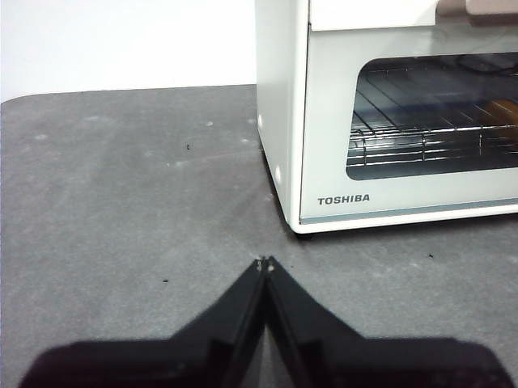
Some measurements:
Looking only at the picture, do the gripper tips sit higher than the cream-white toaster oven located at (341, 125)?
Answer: no
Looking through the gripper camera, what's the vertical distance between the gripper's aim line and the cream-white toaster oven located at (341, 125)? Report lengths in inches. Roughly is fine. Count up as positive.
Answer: +1
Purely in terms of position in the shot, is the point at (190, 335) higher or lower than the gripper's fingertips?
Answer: lower
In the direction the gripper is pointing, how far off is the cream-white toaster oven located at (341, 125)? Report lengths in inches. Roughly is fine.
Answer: 5
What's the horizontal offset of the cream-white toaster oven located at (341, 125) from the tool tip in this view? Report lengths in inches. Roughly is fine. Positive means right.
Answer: +2
